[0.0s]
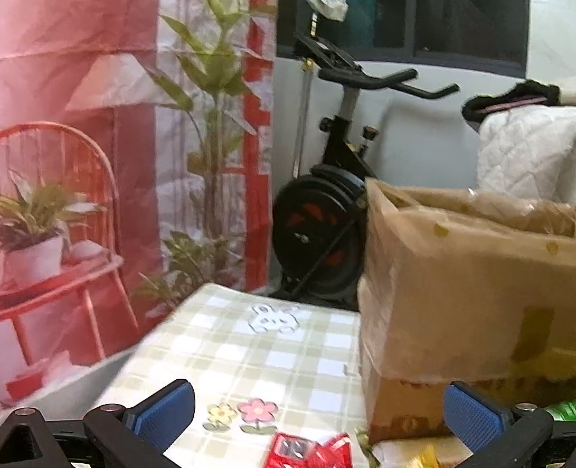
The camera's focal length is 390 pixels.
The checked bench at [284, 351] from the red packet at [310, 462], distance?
0.18 m
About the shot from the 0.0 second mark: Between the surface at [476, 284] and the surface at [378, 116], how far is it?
1.36 m
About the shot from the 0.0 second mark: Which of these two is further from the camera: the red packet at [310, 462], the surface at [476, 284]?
the red packet at [310, 462]
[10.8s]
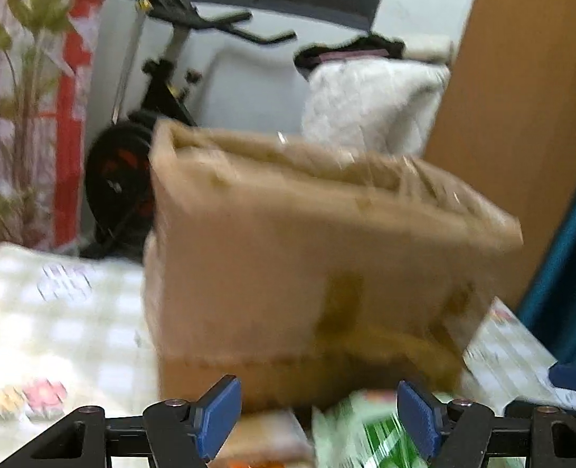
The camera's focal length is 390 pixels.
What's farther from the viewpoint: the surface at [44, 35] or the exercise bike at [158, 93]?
the exercise bike at [158, 93]
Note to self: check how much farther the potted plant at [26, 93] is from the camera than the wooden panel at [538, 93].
0.16 m
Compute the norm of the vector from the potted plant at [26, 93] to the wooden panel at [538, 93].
1.07 m
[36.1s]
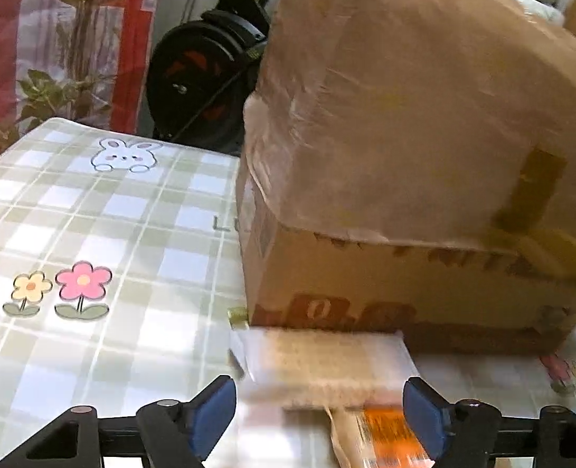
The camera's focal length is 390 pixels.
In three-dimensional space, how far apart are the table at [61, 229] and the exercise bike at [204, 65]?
0.99 m
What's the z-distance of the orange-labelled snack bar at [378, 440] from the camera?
0.18 m
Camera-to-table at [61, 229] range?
0.27 m
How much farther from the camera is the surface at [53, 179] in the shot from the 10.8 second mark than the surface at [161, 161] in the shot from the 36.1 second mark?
0.54 m
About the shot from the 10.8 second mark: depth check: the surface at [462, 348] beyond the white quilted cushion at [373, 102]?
no
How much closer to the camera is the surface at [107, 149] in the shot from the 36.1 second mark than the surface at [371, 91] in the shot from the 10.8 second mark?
0.44 m
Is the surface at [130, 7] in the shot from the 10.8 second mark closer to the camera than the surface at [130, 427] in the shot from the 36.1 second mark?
no
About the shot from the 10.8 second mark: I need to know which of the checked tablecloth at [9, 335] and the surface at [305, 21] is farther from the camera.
the surface at [305, 21]
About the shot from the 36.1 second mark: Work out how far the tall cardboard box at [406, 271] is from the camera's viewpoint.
0.20 m
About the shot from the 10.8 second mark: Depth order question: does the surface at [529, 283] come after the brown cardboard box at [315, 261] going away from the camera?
yes
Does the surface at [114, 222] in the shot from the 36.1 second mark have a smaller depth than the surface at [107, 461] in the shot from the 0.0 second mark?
no
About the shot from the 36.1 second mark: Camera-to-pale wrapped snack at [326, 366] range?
0.20 m
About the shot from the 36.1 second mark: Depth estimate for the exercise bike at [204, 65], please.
1.12 m
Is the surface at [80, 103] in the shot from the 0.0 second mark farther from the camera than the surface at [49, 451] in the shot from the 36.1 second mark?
yes
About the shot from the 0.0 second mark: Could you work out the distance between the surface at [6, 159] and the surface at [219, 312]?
0.52 m
